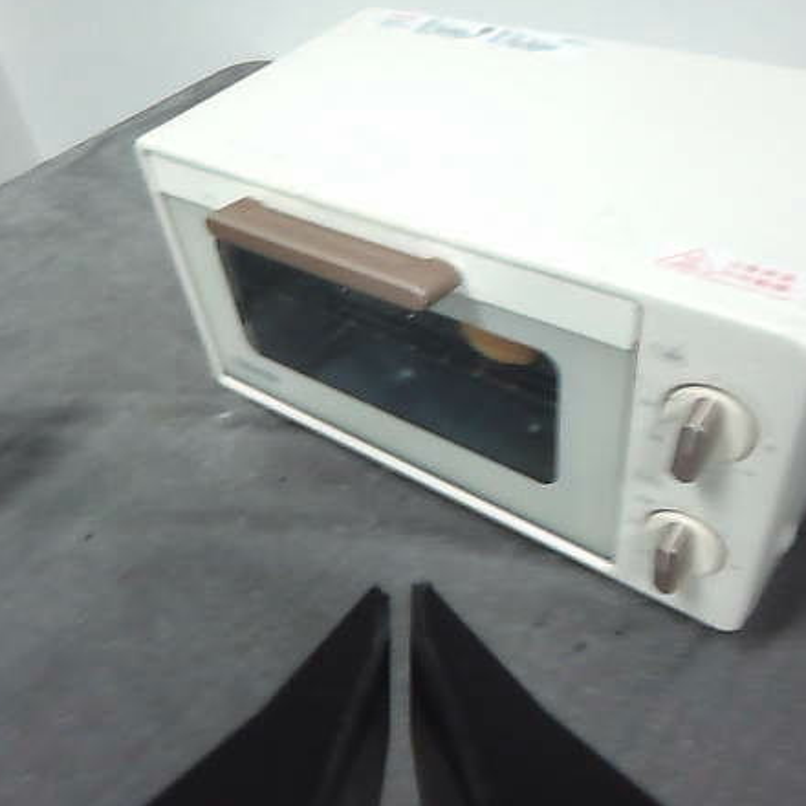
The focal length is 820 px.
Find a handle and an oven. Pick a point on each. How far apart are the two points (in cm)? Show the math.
Handle: at (332, 255), depth ≈ 36.7 cm
Oven: at (565, 290), depth ≈ 32.4 cm
Offset across the image ≈ 9.7 cm
Depth offset = 36.7 − 32.4 = 4.3 cm
Straight-line distance = √(offset across the image² + depth offset²) = √(9.7² + 4.3²) = 10.6 cm
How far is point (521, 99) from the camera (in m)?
0.425
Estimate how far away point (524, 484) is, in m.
0.428
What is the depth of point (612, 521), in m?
0.397
